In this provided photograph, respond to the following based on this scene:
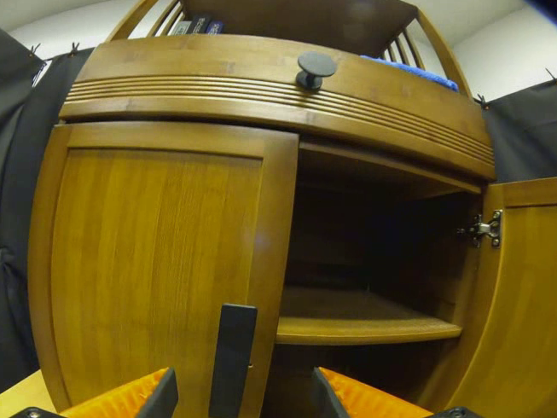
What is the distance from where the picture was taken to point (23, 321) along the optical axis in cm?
60.3

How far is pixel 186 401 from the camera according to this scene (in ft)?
0.712

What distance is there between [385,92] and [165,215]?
0.974 ft

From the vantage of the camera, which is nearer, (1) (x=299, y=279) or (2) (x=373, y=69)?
(2) (x=373, y=69)

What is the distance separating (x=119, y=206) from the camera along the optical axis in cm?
23.2

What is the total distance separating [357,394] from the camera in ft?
0.323

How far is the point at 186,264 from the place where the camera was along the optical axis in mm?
236

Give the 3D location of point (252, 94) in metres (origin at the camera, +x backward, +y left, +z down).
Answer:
(-0.266, 0.024, -0.139)

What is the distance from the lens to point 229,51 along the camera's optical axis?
0.273 metres

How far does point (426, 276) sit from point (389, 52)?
2.171 ft

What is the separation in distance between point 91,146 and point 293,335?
0.312 meters

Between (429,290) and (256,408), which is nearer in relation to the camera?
(256,408)

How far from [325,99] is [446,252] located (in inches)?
12.25

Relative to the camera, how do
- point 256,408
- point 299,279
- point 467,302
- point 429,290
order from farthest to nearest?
point 299,279 → point 429,290 → point 467,302 → point 256,408

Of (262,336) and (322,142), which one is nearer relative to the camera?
(262,336)

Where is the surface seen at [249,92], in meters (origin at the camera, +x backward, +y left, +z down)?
(-0.266, 0.027, -0.142)

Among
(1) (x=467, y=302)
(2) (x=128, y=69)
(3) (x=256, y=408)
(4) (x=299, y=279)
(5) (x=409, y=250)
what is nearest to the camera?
(3) (x=256, y=408)

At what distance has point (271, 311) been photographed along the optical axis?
0.242 meters

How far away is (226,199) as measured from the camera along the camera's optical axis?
250mm

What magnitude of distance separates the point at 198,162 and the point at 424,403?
0.513 meters

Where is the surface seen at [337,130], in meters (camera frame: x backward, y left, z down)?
(-0.272, -0.063, -0.094)

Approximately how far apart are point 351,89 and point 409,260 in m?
0.367

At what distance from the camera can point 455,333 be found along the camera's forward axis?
28.4 cm
